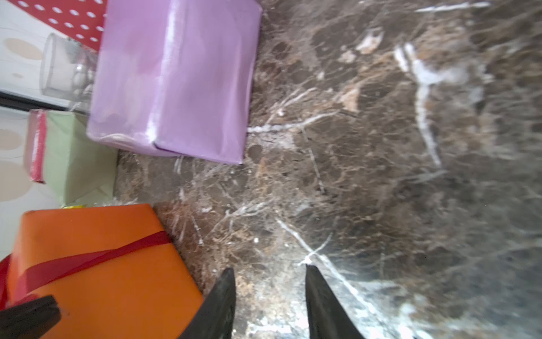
Along the hand's up/down axis, how far is the lilac box at 172,93 from the gripper's pointing line (millimeters)?
Looking through the wrist camera, the vertical separation between the gripper's forward line and the lilac box at 172,93 is 74 mm up.
How far forward must the end effector still travel before its fingertips draw even with the orange gift box at 98,257 (millimeters)?
The remaining forward travel before the fingers are even with the orange gift box at 98,257 is 53 mm.
What's the forward offset of the lilac box at 172,93 from the fingertips along the tool axis (millimeters)?
Ignoring sideways offset, the lilac box at 172,93 is ahead of the fingertips along the gripper's axis by 60 mm.
On which side, left or right, of the fingers is the orange gift box at 98,257?
To grasp the orange gift box at 98,257, the jaws have to slide left.
Quick one: lateral offset from the jaws to the lilac box at 172,93 (millimeters)?
The TCP must translate sideways to align with the lilac box at 172,93, by 61 mm to the left.
